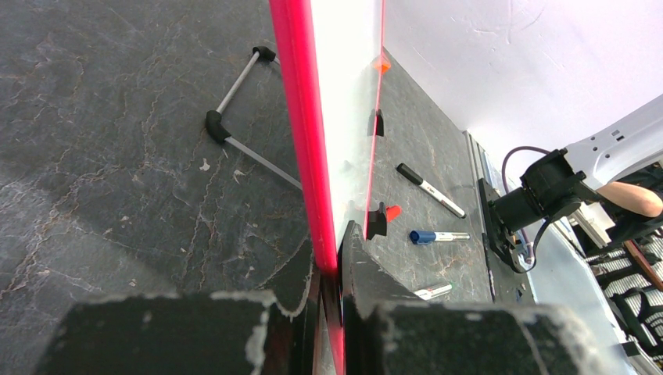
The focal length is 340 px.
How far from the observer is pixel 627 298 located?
2.869m

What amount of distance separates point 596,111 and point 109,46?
0.903m

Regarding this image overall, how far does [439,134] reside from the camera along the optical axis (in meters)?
0.651

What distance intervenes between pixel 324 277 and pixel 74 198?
141mm

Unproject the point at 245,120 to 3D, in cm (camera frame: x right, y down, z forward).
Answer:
(-7.6, -5.7, 27.9)

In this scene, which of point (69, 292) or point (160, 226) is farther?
point (160, 226)

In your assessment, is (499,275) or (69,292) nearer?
(69,292)

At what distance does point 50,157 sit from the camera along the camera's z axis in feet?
0.541

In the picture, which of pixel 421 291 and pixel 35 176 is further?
pixel 421 291

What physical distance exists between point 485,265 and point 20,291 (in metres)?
0.479

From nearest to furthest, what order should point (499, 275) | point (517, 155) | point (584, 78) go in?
point (499, 275), point (584, 78), point (517, 155)

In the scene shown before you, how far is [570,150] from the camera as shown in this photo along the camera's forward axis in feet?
1.610

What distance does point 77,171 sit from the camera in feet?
0.558

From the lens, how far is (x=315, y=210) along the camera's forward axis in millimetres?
84

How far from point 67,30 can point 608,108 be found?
3.071 feet

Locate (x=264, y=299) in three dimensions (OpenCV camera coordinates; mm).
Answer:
(-7, 11, 33)

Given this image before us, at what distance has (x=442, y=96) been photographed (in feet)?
2.623

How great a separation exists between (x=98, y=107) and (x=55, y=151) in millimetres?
40

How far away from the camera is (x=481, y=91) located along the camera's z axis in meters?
0.775

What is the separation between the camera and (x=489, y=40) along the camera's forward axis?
0.709 meters

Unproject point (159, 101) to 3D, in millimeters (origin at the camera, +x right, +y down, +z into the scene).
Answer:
(-122, -60, 230)

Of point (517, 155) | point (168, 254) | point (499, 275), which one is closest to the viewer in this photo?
point (168, 254)

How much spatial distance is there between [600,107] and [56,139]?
935 millimetres
